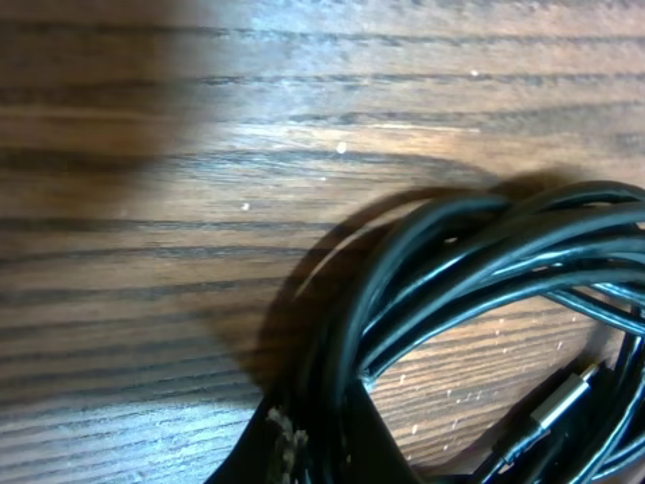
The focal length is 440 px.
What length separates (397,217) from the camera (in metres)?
0.088

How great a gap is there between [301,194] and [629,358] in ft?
0.438

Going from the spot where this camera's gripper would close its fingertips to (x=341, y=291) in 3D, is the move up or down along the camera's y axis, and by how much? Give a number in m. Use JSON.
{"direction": "up", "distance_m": 0.024}

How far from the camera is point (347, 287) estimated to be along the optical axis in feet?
0.289

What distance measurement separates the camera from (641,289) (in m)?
0.112

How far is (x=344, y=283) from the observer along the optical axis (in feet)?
0.297

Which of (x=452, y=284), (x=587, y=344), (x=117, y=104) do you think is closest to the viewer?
(x=117, y=104)

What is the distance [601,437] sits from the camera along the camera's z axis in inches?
5.72

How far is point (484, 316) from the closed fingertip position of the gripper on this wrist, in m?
0.048

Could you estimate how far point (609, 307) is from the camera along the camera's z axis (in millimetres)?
120

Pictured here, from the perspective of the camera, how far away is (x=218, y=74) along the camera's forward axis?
0.064m

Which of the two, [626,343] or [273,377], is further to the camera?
[626,343]

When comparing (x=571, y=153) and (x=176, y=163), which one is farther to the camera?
(x=571, y=153)

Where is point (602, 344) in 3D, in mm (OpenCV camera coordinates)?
(96, 35, 147)

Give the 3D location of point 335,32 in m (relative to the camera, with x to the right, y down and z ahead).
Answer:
(0.002, -0.033, 0.068)

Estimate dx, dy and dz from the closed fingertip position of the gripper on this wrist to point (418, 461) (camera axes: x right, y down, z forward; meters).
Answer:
(0.030, 0.034, 0.038)

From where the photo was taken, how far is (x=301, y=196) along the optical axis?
7.8 centimetres

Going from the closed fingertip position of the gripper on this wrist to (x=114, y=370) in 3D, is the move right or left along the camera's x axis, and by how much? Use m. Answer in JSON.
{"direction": "left", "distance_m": 0.037}

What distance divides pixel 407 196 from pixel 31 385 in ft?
0.247

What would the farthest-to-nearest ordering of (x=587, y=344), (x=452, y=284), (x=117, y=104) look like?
(x=587, y=344)
(x=452, y=284)
(x=117, y=104)

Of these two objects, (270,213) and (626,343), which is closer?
(270,213)

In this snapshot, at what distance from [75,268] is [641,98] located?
124 mm

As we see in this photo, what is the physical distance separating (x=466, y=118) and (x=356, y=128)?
0.024 meters

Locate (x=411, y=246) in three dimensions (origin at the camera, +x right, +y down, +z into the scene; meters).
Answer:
(0.018, 0.001, 0.088)

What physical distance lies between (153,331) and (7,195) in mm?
32

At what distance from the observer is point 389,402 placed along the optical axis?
4.50 inches

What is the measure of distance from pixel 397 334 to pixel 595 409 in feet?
0.349
